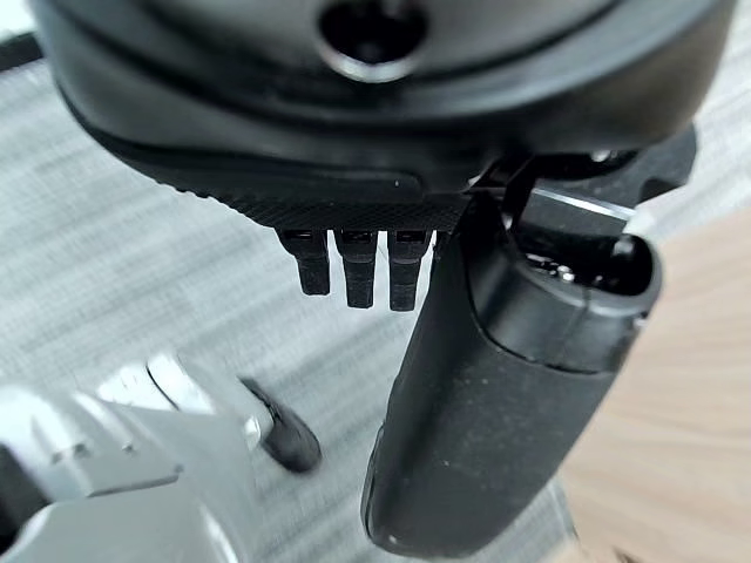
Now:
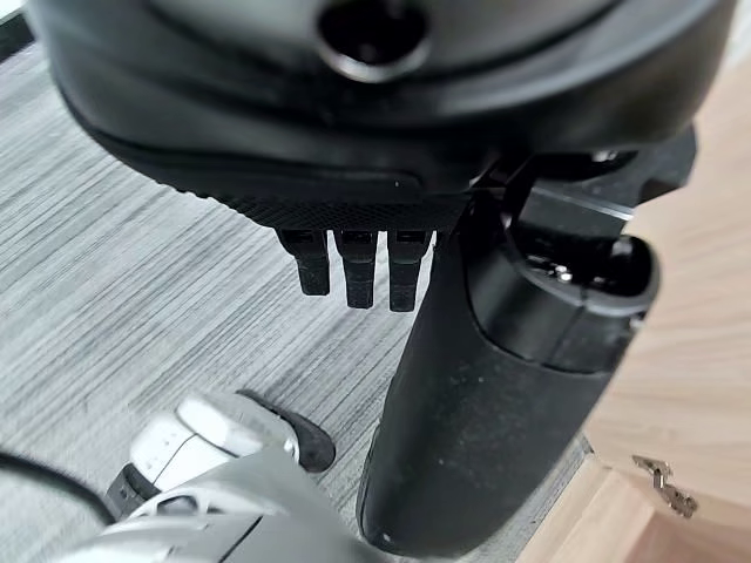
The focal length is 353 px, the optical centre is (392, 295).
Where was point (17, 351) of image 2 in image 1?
[43, 300]
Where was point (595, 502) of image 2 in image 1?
out of view
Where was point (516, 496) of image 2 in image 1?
on the gripper
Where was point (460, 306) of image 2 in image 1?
on the gripper
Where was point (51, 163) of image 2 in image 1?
hidden
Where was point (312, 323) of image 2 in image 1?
[321, 339]
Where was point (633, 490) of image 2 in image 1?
out of view
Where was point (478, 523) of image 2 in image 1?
on the gripper
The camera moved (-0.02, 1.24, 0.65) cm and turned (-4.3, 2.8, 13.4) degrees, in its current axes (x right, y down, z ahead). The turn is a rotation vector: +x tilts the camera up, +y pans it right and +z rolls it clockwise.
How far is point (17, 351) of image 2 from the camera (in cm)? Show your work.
Same point in image 1: (43, 300)
Lens distortion: small
Corrected for the turn = (43, 300) rotated by (4.3, -2.8, -13.4) degrees = (18, 360)
Parallax in y = 360 − 351 = 9 px, too small to triangulate
Depth ≈ 48.0 cm
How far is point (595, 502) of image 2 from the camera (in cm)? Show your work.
Same point in image 1: out of view, so can't triangulate
Depth ≈ 54.8 cm
